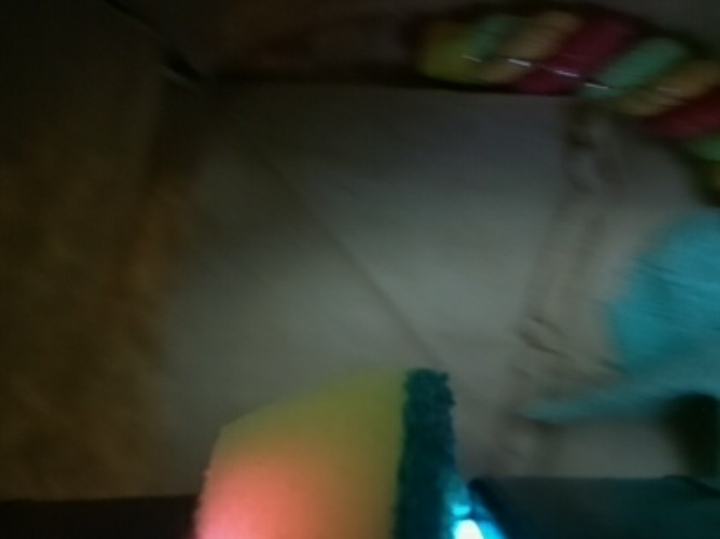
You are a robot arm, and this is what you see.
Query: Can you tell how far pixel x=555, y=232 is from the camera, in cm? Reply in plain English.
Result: Pixel x=555, y=232 lies at roughly 13.4 cm from the camera.
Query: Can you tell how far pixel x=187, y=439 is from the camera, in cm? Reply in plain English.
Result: Pixel x=187, y=439 lies at roughly 14.1 cm from the camera.
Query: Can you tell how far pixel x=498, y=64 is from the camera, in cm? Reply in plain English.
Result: Pixel x=498, y=64 lies at roughly 12.2 cm from the camera.
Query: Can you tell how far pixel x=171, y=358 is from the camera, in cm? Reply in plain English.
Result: Pixel x=171, y=358 lies at roughly 14.0 cm from the camera.
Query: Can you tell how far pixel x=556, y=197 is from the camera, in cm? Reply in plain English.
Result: Pixel x=556, y=197 lies at roughly 13.3 cm from the camera.
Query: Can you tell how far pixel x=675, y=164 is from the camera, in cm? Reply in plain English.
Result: Pixel x=675, y=164 lies at roughly 13.3 cm from the camera.
